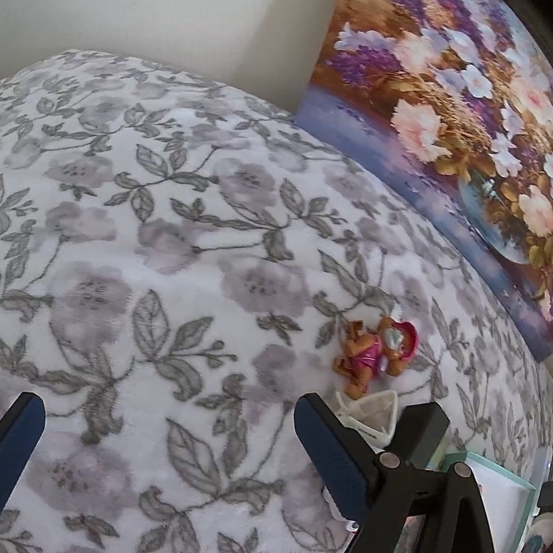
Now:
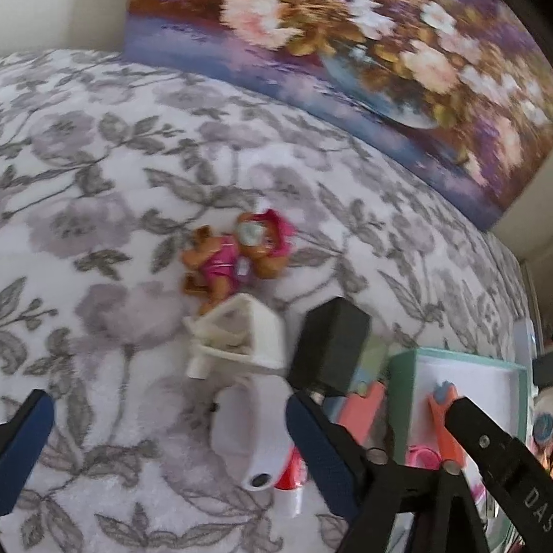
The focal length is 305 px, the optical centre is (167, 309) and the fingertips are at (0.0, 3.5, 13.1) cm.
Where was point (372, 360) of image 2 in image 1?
[437, 455]
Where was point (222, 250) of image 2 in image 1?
[372, 346]
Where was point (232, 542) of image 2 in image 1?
out of view
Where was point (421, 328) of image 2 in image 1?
[472, 436]
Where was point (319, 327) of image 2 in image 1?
[417, 422]
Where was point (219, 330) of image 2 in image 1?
[359, 409]
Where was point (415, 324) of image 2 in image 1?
[468, 432]
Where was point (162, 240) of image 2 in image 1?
[326, 321]
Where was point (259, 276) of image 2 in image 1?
[388, 372]
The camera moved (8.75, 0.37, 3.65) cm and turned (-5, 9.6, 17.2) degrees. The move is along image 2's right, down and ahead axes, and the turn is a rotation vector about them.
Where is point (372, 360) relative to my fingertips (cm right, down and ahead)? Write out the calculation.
Match in image 1: (437, 455)
Lens distortion: too large to triangulate
Estimated depth ≈ 17.4 cm
Right of the camera ≈ 14.1 cm
Down from the camera ≈ 3.5 cm
Offset = (right, down, depth) - fingertips = (14.1, 3.5, 17.4) - (0.0, 3.5, 13.1) = (14.1, 0.0, 4.3) cm
Is that point where the fingertips would close? no
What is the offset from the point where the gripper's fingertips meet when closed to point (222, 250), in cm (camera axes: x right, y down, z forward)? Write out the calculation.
Match in image 1: (372, 346)
Lens distortion: too large to triangulate
Estimated depth ≈ 17.9 cm
Right of the camera = (x - centre x) × depth / focal length = (222 - 167) × 17.9 / 305 = 3.2 cm
Down from the camera = (y - centre y) × depth / focal length = (250 - 309) × 17.9 / 305 = -3.5 cm
Offset = (right, down, depth) - fingertips = (3.2, -3.5, 17.9) - (0.0, 3.5, 13.1) = (3.2, -7.0, 4.8) cm
Is that point where the fingertips would close? no
